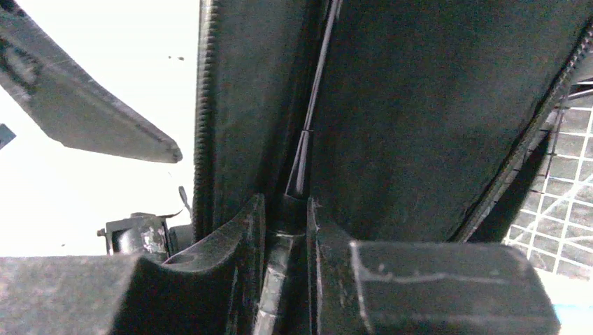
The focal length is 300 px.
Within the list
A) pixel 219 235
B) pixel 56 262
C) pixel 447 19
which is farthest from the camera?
pixel 447 19

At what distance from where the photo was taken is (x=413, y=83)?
0.16 m

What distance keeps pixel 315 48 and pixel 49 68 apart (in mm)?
104

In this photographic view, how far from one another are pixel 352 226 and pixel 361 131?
2.22 inches

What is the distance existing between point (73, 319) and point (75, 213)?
0.73 m

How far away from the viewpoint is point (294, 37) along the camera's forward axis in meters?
0.12

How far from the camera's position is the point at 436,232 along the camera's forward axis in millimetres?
213

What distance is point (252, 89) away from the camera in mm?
114

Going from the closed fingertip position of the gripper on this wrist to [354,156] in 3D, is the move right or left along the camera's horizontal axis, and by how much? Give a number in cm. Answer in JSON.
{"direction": "right", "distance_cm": 3.3}

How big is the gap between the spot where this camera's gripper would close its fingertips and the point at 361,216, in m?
0.05

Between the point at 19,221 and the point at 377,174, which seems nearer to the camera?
the point at 377,174

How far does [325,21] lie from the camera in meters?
0.12

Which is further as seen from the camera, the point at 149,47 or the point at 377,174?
the point at 149,47

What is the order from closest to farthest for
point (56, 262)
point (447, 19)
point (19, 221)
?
point (56, 262) < point (447, 19) < point (19, 221)

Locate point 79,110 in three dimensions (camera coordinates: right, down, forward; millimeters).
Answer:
(-96, -24, 129)

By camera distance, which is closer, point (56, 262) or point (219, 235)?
point (56, 262)

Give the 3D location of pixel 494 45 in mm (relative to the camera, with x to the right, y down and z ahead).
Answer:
(108, -68, 168)

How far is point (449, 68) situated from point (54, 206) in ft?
2.35

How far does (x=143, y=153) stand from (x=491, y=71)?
0.19 m

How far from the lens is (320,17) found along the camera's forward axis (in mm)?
120

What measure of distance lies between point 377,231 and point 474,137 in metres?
0.09

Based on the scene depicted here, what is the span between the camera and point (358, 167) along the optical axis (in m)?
0.16

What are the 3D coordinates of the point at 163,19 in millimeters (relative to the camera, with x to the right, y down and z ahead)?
(-266, -284, 581)

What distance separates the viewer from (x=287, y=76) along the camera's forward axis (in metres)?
0.12

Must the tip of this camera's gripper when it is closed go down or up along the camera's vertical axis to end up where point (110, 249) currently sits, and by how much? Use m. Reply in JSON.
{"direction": "down", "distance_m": 0.084}

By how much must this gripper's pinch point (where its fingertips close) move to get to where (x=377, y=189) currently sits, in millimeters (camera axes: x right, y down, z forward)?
(50, -5, 27)

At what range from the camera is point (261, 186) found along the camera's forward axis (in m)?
0.14
